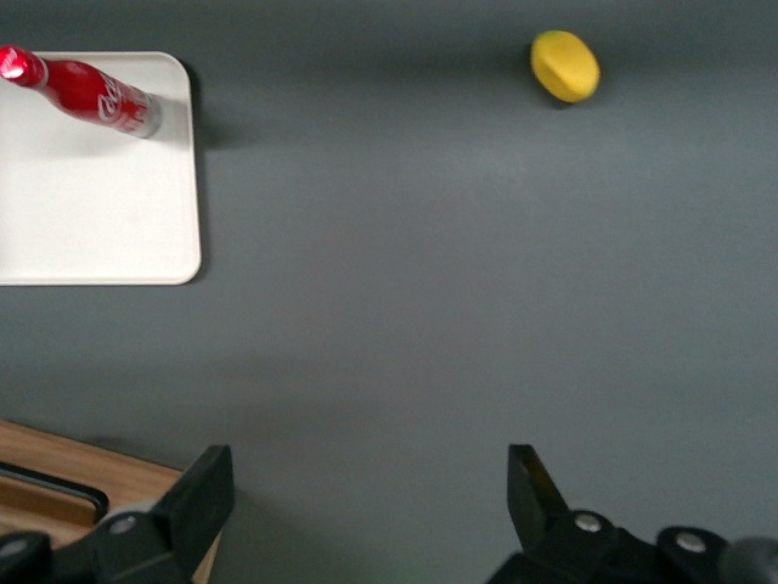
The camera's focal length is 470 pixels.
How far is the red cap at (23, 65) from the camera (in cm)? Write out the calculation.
Physical size ≈ 2.8 cm
Edges: (23, 49), (23, 85)
Size in the image = 85 - 49 = 36 px
Distance = focal length × physical size / size in the image = 470 × 2.8 / 36 = 36.6 cm
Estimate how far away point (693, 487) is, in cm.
63.0
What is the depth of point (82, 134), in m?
0.551
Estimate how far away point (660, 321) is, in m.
0.593
